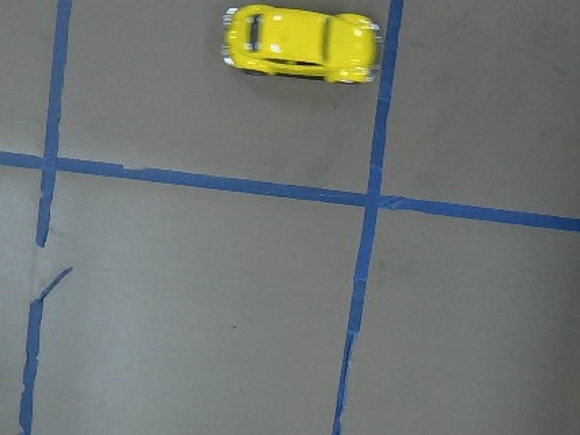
The physical width of the yellow beetle car comes out to 4.6cm.
At full length, the yellow beetle car measures close to 11.5cm.
